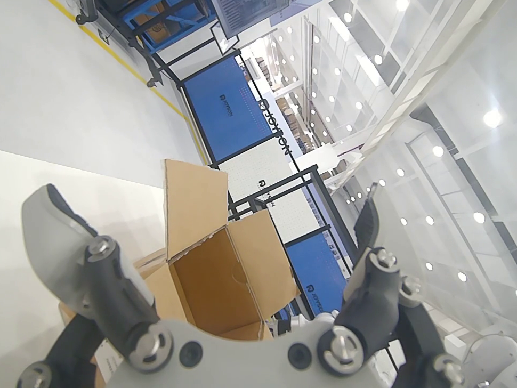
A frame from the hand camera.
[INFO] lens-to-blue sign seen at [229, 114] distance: 363 cm
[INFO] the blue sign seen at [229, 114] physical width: 87 cm
